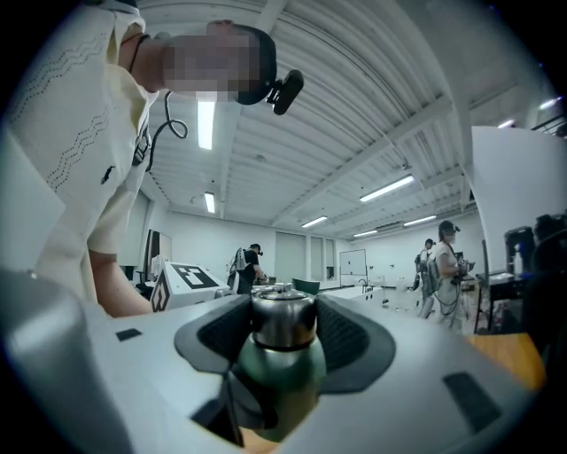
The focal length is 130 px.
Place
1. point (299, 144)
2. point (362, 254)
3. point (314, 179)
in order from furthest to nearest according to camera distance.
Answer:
point (362, 254)
point (314, 179)
point (299, 144)

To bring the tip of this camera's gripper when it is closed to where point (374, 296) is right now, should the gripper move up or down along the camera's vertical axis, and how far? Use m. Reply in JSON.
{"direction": "down", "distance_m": 1.545}

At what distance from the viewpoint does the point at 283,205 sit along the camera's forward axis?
376.2 centimetres

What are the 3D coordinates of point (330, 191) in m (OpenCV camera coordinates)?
(1.056, -0.844, 3.006)

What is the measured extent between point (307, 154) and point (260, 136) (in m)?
0.801

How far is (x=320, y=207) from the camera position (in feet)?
12.195

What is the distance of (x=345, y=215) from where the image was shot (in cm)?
413.1

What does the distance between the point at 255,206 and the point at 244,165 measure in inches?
65.12

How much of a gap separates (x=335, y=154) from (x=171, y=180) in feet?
11.655

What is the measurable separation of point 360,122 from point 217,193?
3.323m

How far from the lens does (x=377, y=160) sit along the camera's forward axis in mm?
1948

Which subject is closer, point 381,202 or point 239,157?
point 239,157

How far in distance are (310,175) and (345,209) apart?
192.9 cm

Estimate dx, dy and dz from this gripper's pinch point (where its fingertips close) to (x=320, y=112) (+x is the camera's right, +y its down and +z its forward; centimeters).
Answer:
(43.9, -147.5, 121.4)

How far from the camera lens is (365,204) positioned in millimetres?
3478

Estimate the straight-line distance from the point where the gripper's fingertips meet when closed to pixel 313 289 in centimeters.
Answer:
487.1

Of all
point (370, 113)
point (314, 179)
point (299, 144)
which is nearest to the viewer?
point (370, 113)

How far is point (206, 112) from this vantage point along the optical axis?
104.8 cm

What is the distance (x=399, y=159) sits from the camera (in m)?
1.791

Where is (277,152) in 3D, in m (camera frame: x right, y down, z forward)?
(-0.119, -1.221, 2.018)

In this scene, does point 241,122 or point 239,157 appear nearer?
point 241,122

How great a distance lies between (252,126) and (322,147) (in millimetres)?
1071

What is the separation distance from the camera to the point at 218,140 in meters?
1.717

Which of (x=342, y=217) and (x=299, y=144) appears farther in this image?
(x=342, y=217)

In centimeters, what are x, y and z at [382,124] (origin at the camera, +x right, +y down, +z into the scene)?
(131.5, -139.8, 130.8)

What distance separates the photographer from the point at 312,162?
220.9 centimetres

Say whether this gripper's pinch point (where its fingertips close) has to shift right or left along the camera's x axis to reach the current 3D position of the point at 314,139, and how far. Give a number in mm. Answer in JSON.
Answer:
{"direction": "right", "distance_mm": 434}
